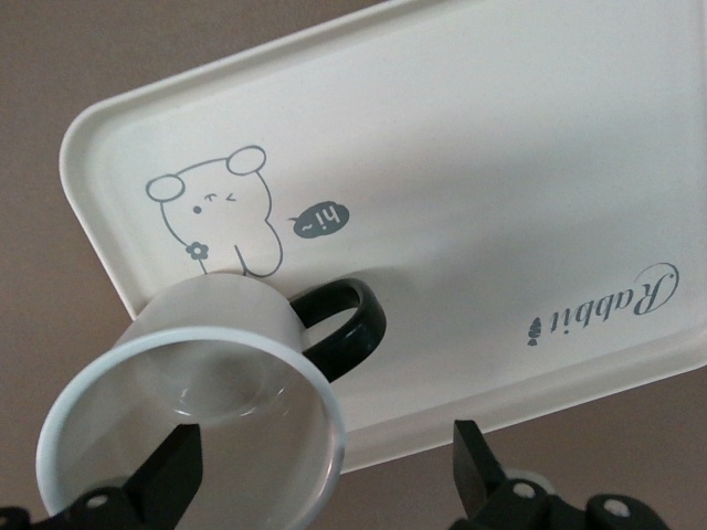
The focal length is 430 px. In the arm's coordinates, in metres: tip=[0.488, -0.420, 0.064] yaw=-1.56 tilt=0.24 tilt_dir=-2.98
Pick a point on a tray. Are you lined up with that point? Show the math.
Tray: pixel (492, 160)
Spot straight below the gripper: (330, 431)
Gap right in the picture ≈ 0.079 m
Gap up in the picture ≈ 0.094 m
Picture right, in the arm's axes = (cos(yaw), sin(yaw)) = (cos(-1.56), sin(-1.56)) = (0.011, -1.000)
Picture up, in the arm's axes = (-sin(yaw), cos(yaw)) = (1.000, 0.011)
Move = gap right × picture right + gap up × picture up = 0.079 × (0.011, -1.000) + 0.094 × (1.000, 0.011) = (0.095, -0.078) m
Target = tip + move = (0.488, -0.420) + (0.095, -0.078) = (0.583, -0.498) m
Length of the move = √(0.095² + (-0.078)²) = 0.123 m
Lined up (within 0.02 m)? 0.123 ≥ 0.02, so no
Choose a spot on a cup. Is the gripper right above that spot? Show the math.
Cup: pixel (214, 356)
Spot straight below the gripper: (330, 431)
Gap right in the picture ≈ -0.061 m
Gap up in the picture ≈ 0.001 m
Picture right, in the arm's axes = (cos(yaw), sin(yaw)) = (cos(-1.56), sin(-1.56)) = (0.011, -1.000)
Picture up, in the arm's axes = (-sin(yaw), cos(yaw)) = (1.000, 0.011)
Move = gap right × picture right + gap up × picture up = -0.061 × (0.011, -1.000) + 0.001 × (1.000, 0.011) = (0.000, 0.061) m
Target = tip + move = (0.488, -0.420) + (0.000, 0.061) = (0.488, -0.359) m
Length of the move = √(0.000² + 0.061²) = 0.061 m
Lined up (within 0.02 m)? 0.061 ≥ 0.02, so no
